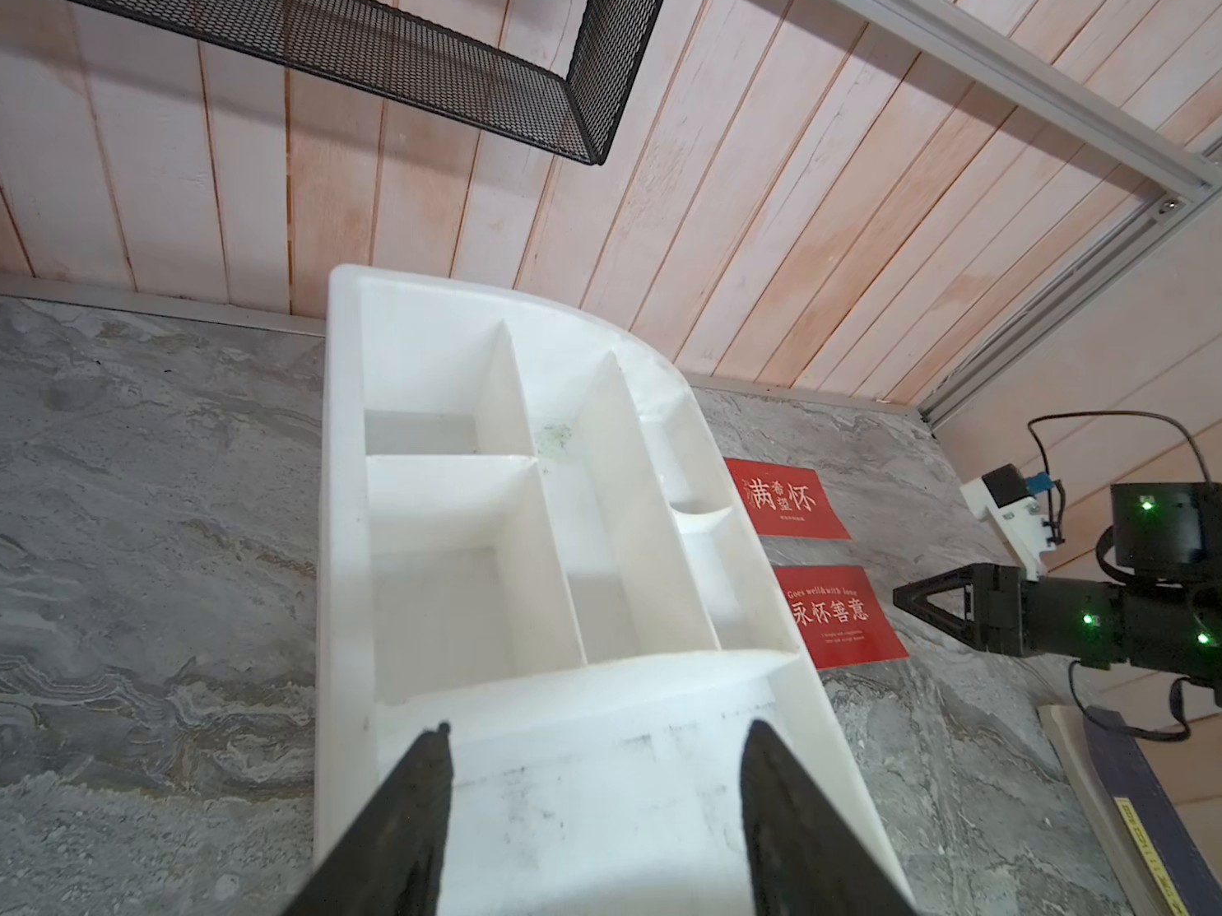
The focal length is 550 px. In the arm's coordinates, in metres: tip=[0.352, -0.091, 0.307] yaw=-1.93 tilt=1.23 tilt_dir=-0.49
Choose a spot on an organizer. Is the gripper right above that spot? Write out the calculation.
Organizer: pixel (550, 602)
Going straight down, the gripper lands at: (482, 837)
Gap right in the picture ≈ 0.004 m
Gap up in the picture ≈ 0.049 m
Picture right, in the arm's axes = (cos(yaw), sin(yaw)) = (cos(-1.93), sin(-1.93)) = (-0.352, -0.936)
Picture up, in the arm's axes = (-sin(yaw), cos(yaw)) = (0.936, -0.352)
Move = gap right × picture right + gap up × picture up = 0.004 × (-0.352, -0.936) + 0.049 × (0.936, -0.352) = (0.044, -0.021) m
Goal = tip + move = (0.352, -0.091) + (0.044, -0.021) = (0.396, -0.112) m
Length of the move = √(0.044² + (-0.021)²) = 0.049 m
Lined up (within 0.02 m)? 0.049 ≥ 0.02, so no
